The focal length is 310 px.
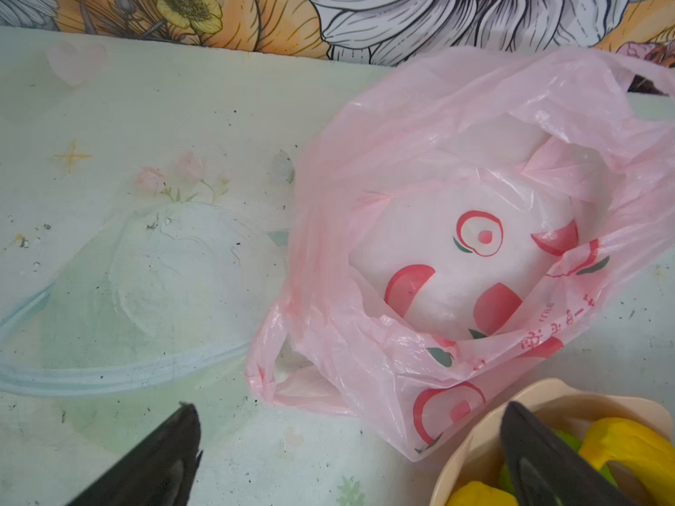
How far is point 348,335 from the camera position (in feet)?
0.63

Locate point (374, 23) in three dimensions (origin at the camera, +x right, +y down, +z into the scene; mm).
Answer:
(37, -213, 299)

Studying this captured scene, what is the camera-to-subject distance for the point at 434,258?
11.73 inches

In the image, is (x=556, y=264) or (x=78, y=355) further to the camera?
(x=556, y=264)

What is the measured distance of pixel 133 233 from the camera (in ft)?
0.91

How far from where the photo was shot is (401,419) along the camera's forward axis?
219 millimetres

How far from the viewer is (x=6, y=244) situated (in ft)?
0.87

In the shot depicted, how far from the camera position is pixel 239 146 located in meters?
0.30

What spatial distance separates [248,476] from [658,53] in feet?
1.93

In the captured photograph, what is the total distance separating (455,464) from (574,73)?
27.6 cm

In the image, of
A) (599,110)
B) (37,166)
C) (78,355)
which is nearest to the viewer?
(599,110)

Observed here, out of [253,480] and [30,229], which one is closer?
[253,480]

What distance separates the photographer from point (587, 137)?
9.75 inches

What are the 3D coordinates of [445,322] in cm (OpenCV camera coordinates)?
(10.3, 6.1, 28.6)

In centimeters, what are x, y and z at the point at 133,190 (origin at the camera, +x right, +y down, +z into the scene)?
(-18.2, -5.3, 28.4)

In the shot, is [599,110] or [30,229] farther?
[30,229]

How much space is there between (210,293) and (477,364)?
23.0 centimetres

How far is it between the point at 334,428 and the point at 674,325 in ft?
1.21

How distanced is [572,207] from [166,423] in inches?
15.78

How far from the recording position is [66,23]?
0.30 m

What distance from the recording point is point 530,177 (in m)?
0.33

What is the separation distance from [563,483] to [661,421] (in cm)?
26.8

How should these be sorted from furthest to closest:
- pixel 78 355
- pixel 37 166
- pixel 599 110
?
1. pixel 37 166
2. pixel 78 355
3. pixel 599 110
